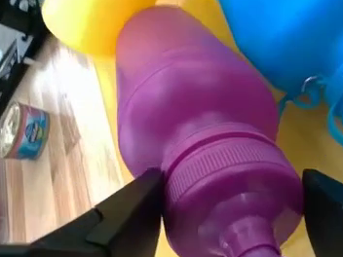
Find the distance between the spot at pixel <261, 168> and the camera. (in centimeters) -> Roughly 8.7 centimeters from the viewpoint.
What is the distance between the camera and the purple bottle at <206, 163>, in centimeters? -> 9.0 centimeters, roughly.
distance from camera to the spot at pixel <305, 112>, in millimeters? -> The camera is 186 millimeters from the spot at pixel <305, 112>.
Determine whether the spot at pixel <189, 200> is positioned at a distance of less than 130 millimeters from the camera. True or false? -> true
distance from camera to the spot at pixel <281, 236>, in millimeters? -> I'd estimate 96 millimeters.
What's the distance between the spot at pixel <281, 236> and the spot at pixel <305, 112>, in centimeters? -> ~11.1 centimeters
